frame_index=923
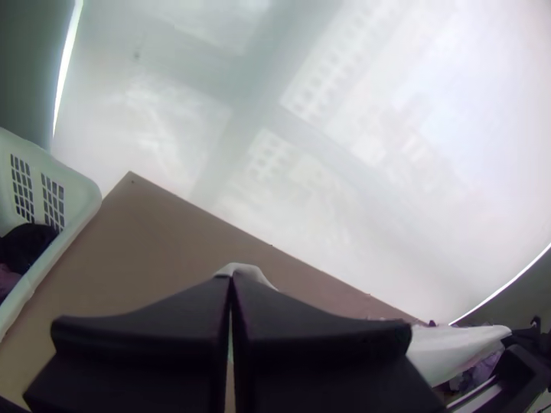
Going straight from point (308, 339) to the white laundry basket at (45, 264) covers 38.6 cm.
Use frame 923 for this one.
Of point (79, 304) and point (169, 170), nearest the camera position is point (79, 304).
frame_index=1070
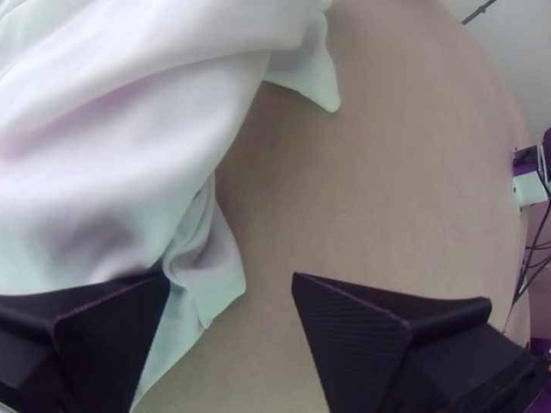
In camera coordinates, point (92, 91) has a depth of 6.9 cm.
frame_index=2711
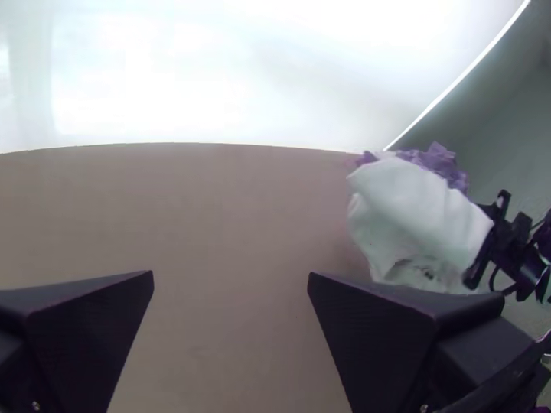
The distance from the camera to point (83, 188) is 28.2 cm.
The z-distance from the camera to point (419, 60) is 71.9 cm.
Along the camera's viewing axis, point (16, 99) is 30.4 cm out.
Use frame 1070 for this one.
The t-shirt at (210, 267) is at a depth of 10.2 cm.
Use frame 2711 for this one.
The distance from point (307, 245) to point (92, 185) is 34.8 cm.
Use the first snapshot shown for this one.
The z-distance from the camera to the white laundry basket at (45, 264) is 25.3 cm.
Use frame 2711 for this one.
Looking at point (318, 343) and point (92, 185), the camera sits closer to point (92, 185).
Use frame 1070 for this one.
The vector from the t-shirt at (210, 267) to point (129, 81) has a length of 7.9 cm.
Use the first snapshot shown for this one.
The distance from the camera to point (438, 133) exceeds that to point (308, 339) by 56.8 cm.
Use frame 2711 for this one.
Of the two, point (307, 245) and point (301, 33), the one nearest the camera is point (307, 245).
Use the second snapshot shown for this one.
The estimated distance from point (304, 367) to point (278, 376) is 1.7 cm.
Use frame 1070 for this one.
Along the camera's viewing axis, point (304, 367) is 13.5 cm out.
